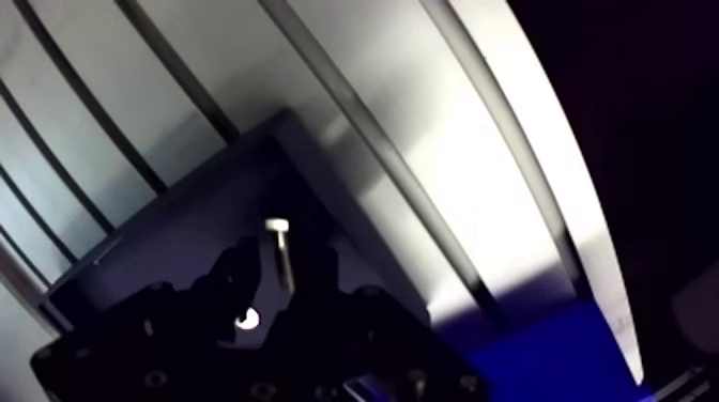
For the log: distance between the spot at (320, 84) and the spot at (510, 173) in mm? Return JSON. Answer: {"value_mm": 89}
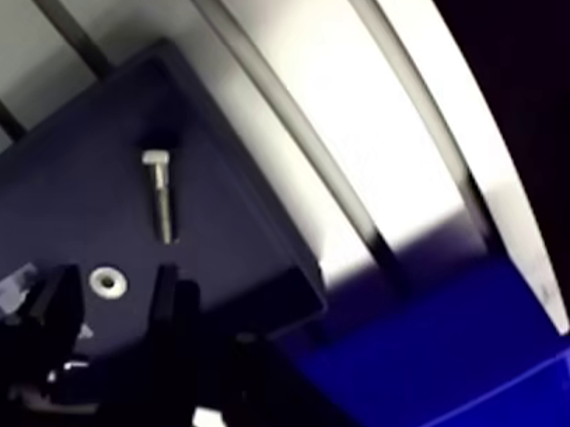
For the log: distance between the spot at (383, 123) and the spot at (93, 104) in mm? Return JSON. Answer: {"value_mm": 118}
